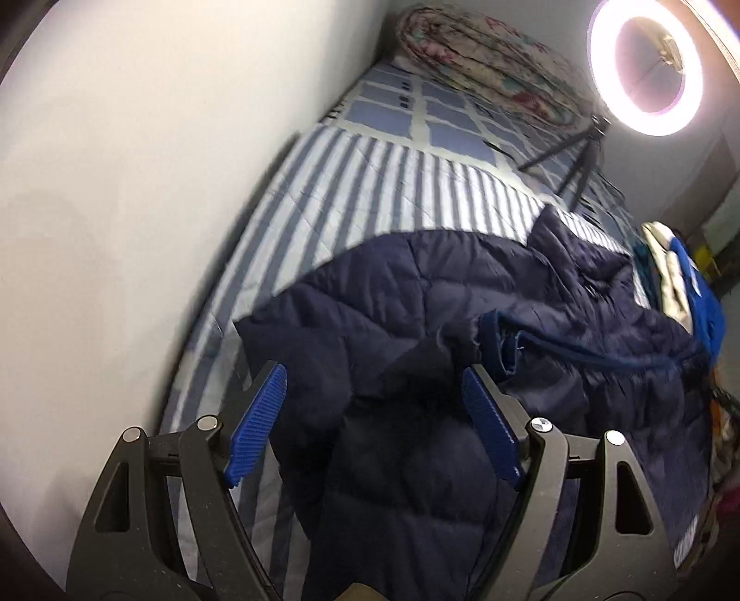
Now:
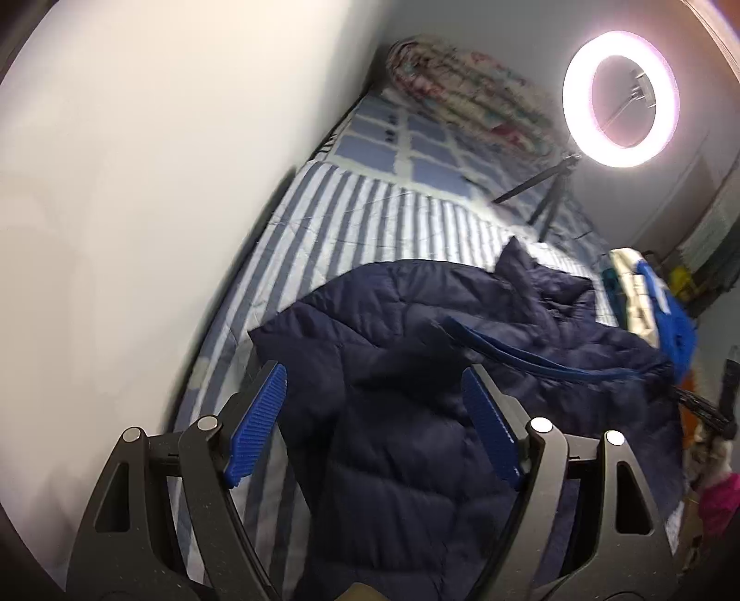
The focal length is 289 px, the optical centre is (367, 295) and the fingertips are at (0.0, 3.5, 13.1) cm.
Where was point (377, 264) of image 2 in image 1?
[394, 234]
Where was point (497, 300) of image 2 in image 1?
[533, 275]
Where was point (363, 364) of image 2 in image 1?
[374, 357]
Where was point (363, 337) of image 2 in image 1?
[375, 323]
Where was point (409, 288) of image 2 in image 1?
[432, 262]
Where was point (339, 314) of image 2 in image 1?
[346, 295]
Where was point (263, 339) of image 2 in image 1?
[253, 331]
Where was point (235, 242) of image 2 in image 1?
[227, 215]
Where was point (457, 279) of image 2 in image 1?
[487, 251]
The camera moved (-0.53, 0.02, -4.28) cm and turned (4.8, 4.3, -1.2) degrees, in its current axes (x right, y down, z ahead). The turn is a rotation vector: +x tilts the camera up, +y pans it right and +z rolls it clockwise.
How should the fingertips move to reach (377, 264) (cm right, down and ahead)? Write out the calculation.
In image 1: (394, 234)
Lens distortion: small
Corrected for the turn = (394, 234) rotated by (-4.8, -4.3, 1.2) degrees = (373, 259)
Shift in y = 259 - 264 = -5 px, too small to triangulate
Estimated depth ≈ 27.0 cm
Right of the camera = (x - centre x) × depth / focal length = (377 - 367) × 27.0 / 289 = 0.9 cm
Down from the camera = (y - centre y) × depth / focal length = (264 - 295) × 27.0 / 289 = -2.9 cm
Offset = (right, down, depth) - fingertips = (0.9, -2.9, 27.0) - (0.0, 3.5, 13.1) = (0.9, -6.4, 13.9) cm
Between the fingers? no
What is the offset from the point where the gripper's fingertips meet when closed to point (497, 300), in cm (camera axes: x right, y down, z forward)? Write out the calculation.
In image 1: (533, 275)
Lens distortion: too large to triangulate
Estimated depth ≈ 28.5 cm
Right of the camera ≈ 13.8 cm
Down from the camera ≈ 0.6 cm
Offset = (right, down, depth) - fingertips = (13.8, 0.6, 28.5) - (0.0, 3.5, 13.1) = (13.8, -2.9, 15.4) cm
Between the fingers? no
